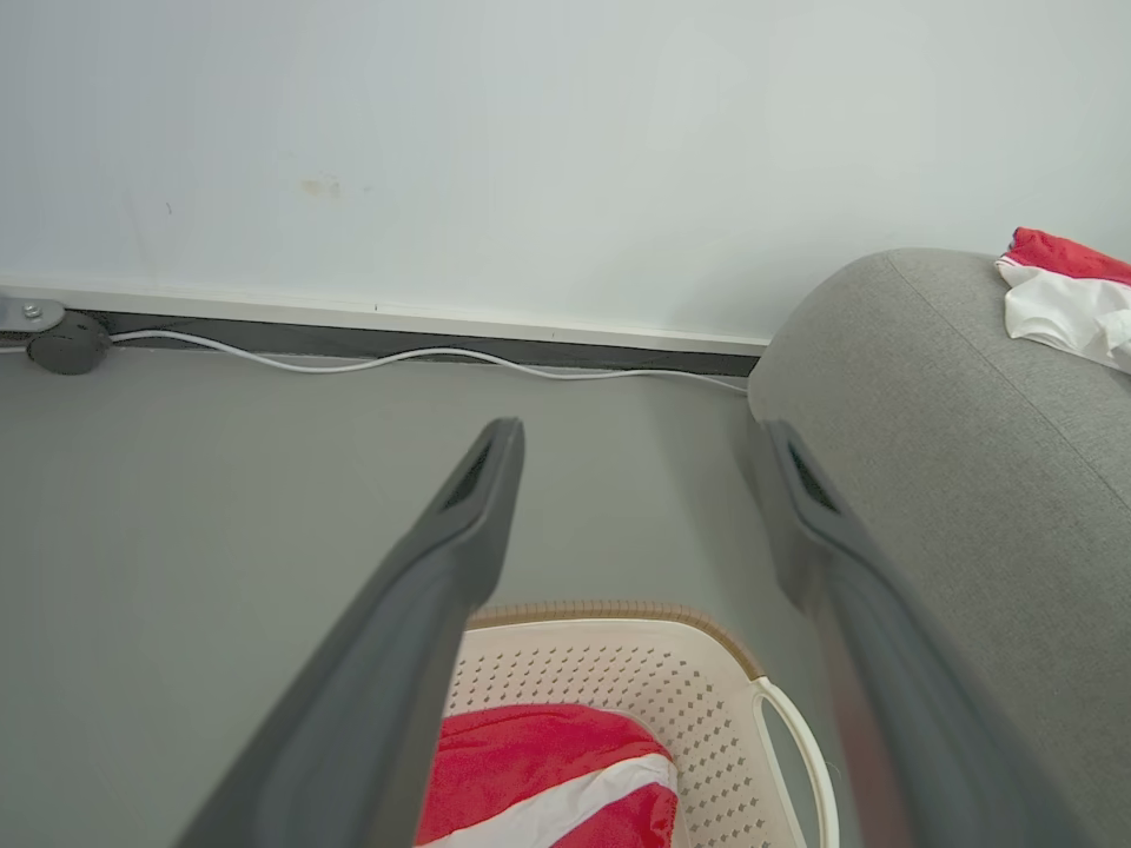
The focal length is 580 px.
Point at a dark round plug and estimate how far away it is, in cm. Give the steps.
Location: (70, 345)
Edge pixels: (42, 368), (102, 326)
Size in pixels = sqrt((102 - 42)^2 + (368 - 326)^2) = 73 px
Actual size: about 6.0 cm
Distance = focal length * actual size / size in pixels = 580 * 6.0 / 73 = 47.7 cm
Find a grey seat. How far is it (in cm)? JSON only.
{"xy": [1044, 565], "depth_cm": 34.6}
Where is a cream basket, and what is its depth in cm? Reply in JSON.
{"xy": [630, 660], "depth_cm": 38.2}
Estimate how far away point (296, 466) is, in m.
0.488
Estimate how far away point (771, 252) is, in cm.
65.8
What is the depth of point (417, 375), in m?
0.604
